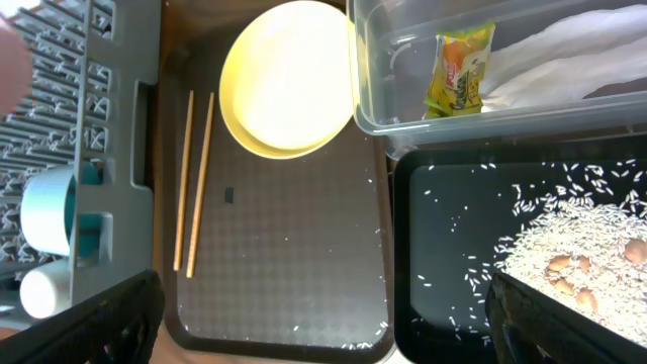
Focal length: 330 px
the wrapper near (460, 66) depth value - 0.279 m
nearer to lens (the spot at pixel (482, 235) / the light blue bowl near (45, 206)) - The spot at pixel (482, 235)
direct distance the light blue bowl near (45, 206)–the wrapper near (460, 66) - 0.445 m
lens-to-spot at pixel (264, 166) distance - 0.393 m
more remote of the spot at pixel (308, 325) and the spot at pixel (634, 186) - The spot at pixel (308, 325)
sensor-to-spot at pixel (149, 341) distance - 0.089 m
